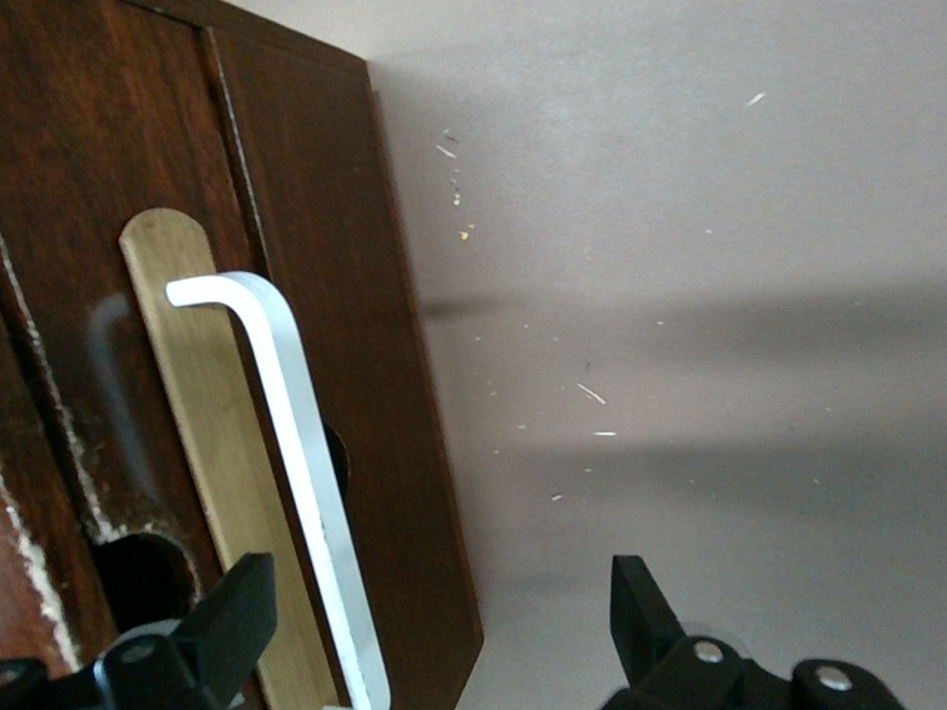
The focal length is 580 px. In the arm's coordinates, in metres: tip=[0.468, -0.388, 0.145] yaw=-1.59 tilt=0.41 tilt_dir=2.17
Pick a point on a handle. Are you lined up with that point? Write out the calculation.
Handle: at (304, 445)
Spot straight below the gripper: (555, 391)
Error right in the picture ≈ -0.041 m
Error up in the picture ≈ 0.037 m (measured parallel to the ground, though from here the point appears below the landing spot)
Picture right, in the arm's axes = (cos(yaw), sin(yaw)) = (cos(-1.59), sin(-1.59)) = (-0.019, -1.000)
Picture up, in the arm's axes = (-sin(yaw), cos(yaw)) = (1.000, -0.019)
Move = error right · picture right + error up · picture up = -0.041 · (-0.019, -1.000) + 0.037 · (1.000, -0.019) = (0.038, 0.040) m
Target = tip + move = (0.468, -0.388) + (0.038, 0.040) = (0.506, -0.348) m
Length of the move = √(0.038² + 0.040²) = 0.055 m
Lined up (within 0.02 m)? 0.055 ≥ 0.02, so no
